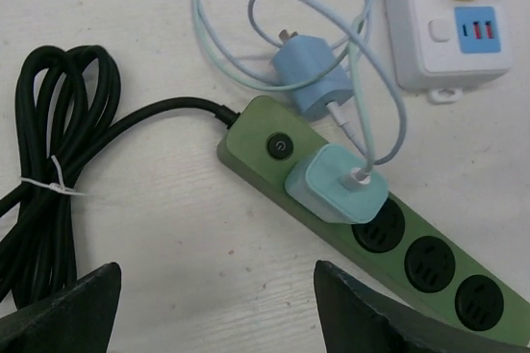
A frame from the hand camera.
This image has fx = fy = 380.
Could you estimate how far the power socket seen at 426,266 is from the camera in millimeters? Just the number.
236
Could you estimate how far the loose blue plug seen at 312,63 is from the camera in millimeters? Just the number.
224
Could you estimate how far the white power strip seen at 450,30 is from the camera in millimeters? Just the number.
252
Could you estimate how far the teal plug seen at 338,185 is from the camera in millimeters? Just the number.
183
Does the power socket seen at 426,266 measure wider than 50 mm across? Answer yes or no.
No.
